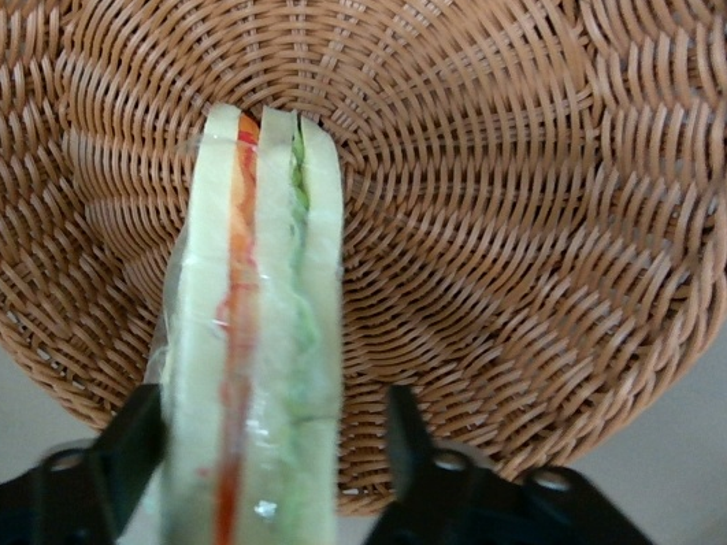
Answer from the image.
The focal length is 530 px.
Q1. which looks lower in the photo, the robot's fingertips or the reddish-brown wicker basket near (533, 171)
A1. the robot's fingertips

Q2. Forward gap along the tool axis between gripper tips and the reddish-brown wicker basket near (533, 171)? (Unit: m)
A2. roughly 0.045 m

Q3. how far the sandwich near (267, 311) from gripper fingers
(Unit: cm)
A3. roughly 2.9 cm

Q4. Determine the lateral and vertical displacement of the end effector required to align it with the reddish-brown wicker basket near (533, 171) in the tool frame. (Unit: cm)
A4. 9.3 cm right, 6.9 cm up

